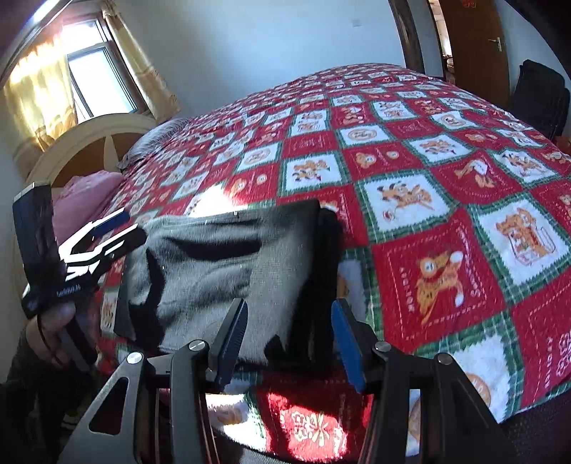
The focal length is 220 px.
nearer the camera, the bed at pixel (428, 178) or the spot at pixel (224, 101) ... the bed at pixel (428, 178)
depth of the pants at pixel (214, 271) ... 192 mm
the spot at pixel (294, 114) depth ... 500 mm
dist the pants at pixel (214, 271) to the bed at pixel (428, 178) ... 243 mm
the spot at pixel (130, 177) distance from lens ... 844 mm
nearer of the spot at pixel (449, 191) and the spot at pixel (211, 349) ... the spot at pixel (211, 349)
